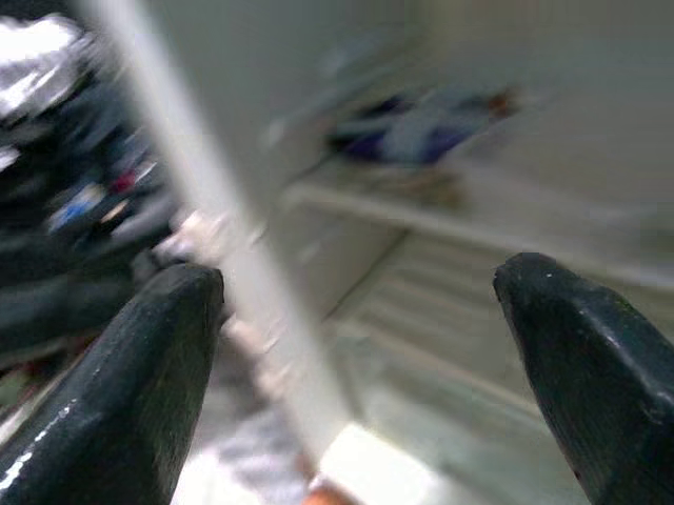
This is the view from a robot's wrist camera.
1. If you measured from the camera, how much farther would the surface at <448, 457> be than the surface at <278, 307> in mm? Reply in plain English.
Just about 64 mm.
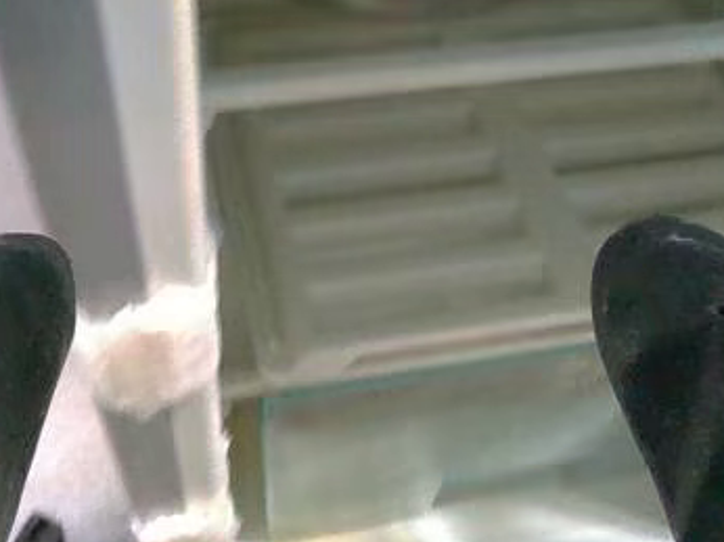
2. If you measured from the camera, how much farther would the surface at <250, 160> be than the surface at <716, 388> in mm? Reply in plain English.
Just about 353 mm.
